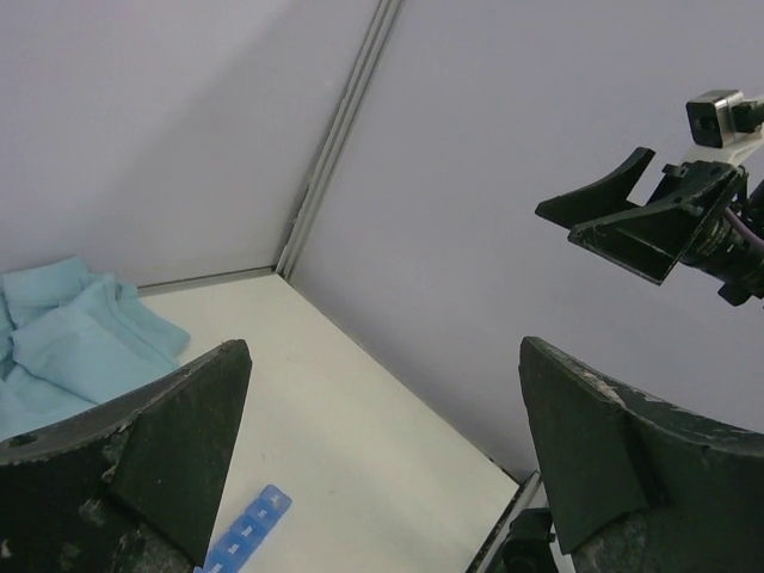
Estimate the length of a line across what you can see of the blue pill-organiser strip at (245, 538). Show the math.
Actual size ≈ 3.8 cm
Edges: (232, 526), (256, 547)
Apparent size = sqrt((256 - 232)^2 + (547 - 526)^2) = 32 px
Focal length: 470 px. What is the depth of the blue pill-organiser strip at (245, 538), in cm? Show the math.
Depth = focal length * actual size / apparent size = 470 * 3.8 / 32 = 55.8 cm
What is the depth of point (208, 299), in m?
0.915
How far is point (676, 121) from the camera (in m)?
0.709
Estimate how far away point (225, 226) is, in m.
0.968
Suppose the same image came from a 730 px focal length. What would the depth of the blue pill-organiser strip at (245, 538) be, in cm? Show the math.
Depth = focal length * actual size / apparent size = 730 * 3.8 / 32 = 86.7 cm
